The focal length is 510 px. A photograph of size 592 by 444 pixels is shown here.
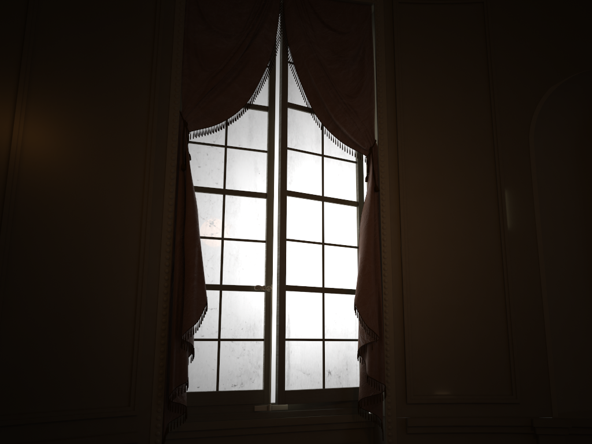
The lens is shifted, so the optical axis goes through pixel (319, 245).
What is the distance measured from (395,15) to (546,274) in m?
2.09

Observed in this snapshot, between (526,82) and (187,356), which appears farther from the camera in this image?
(526,82)

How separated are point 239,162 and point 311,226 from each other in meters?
0.64

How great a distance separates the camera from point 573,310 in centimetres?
356

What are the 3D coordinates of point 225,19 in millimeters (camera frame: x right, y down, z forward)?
(-604, -1455, 3297)

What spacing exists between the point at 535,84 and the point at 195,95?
229 centimetres

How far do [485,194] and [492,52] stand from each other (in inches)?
40.7

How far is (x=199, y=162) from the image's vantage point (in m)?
3.30

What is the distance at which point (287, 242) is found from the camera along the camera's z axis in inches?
129

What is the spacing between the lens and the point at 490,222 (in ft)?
11.1

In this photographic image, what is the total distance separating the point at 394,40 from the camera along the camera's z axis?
3.61 metres

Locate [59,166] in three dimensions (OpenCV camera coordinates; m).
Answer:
(-1.32, -0.40, 2.60)

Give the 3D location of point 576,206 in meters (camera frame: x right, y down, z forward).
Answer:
(1.87, -0.29, 3.72)

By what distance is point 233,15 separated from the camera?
10.9ft

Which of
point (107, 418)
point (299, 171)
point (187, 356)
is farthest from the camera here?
point (299, 171)

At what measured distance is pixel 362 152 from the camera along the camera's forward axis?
136 inches

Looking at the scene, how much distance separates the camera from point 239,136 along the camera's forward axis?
3423 millimetres

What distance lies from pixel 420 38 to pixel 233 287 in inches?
86.1

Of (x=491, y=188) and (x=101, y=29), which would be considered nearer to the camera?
(x=101, y=29)

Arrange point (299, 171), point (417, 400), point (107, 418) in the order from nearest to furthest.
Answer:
point (107, 418), point (417, 400), point (299, 171)

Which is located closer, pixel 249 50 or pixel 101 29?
pixel 101 29

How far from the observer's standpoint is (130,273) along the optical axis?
2.74 metres

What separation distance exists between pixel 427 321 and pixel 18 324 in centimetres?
226
